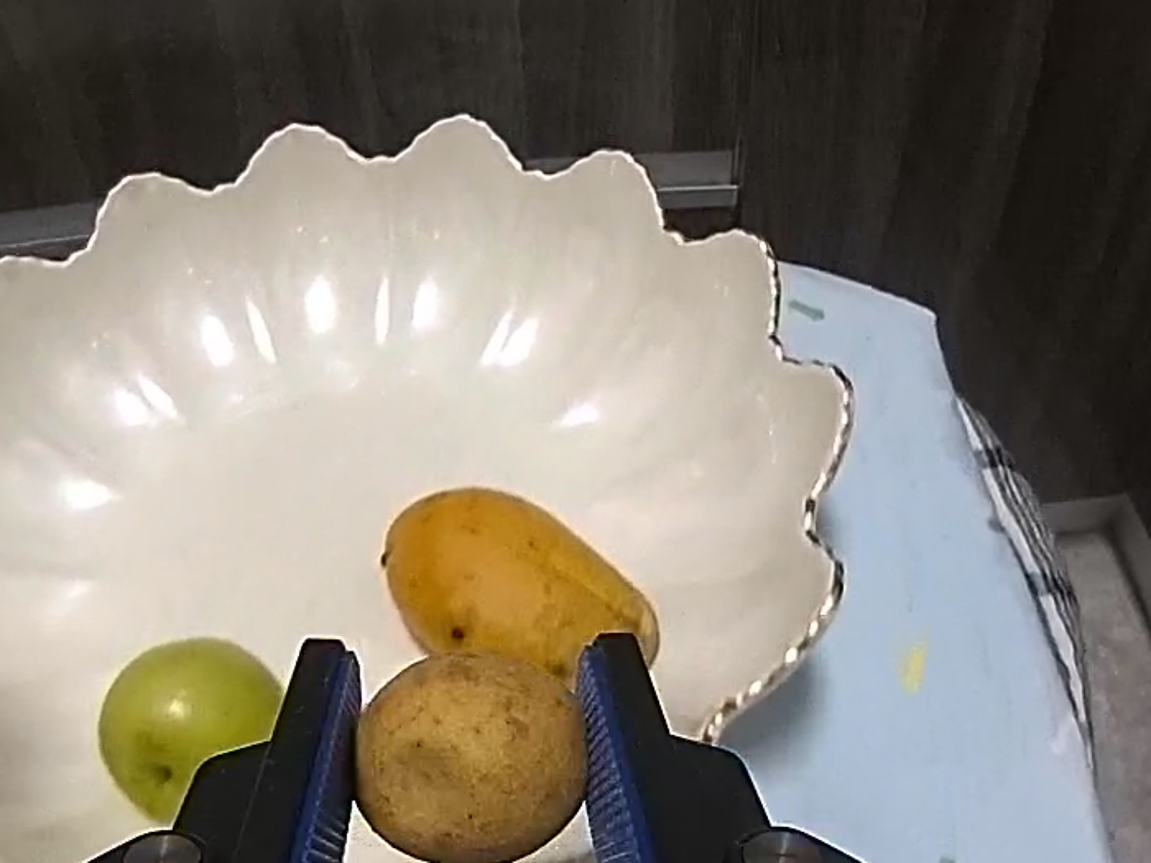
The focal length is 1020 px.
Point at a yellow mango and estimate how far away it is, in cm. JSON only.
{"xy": [492, 571], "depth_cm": 25.3}
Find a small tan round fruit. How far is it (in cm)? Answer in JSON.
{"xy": [472, 748], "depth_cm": 10.2}
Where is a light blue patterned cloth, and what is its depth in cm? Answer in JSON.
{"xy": [921, 742], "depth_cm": 23.8}
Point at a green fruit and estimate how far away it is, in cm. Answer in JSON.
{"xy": [181, 704], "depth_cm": 22.2}
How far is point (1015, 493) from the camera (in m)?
0.298
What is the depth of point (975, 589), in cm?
26.5
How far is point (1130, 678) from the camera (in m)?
0.720
